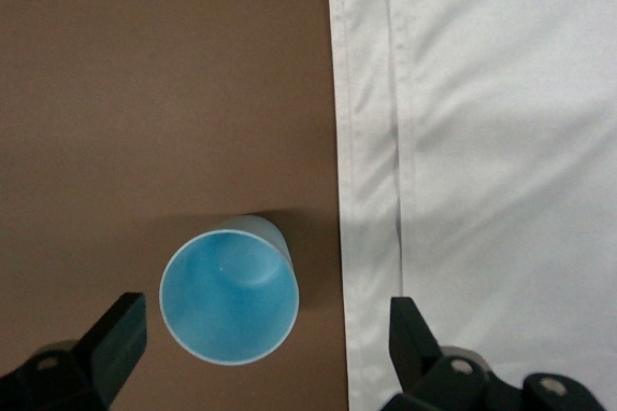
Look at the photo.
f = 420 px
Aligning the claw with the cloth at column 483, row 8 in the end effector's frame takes 5.6 inches to the right and 6.1 inches up.
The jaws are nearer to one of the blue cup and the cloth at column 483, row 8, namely the blue cup.
